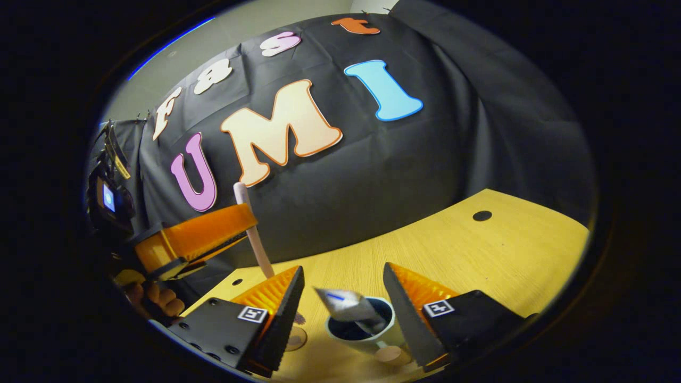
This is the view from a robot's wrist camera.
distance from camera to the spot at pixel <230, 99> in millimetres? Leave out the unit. 445
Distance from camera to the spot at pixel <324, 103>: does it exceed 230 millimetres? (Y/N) Y
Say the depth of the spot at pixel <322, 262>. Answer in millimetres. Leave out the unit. 482
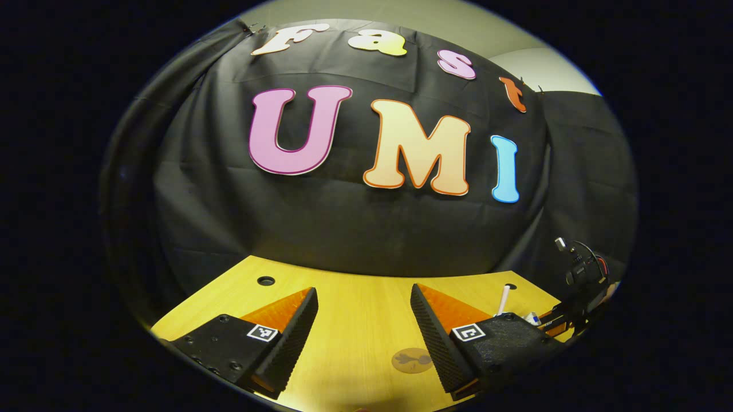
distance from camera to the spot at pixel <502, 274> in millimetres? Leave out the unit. 725
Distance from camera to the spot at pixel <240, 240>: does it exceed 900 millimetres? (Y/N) N
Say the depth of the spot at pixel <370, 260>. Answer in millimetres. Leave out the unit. 621
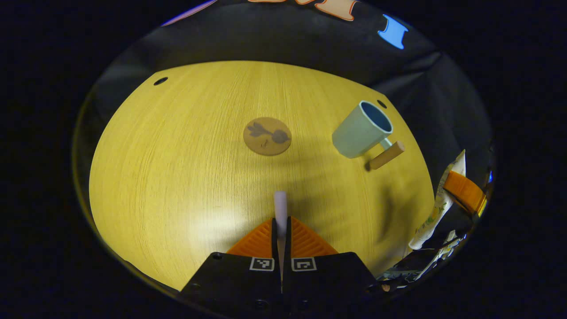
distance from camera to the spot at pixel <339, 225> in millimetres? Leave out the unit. 181
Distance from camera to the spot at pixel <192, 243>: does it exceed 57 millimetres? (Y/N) Y
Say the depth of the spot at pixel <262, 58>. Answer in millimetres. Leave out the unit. 403
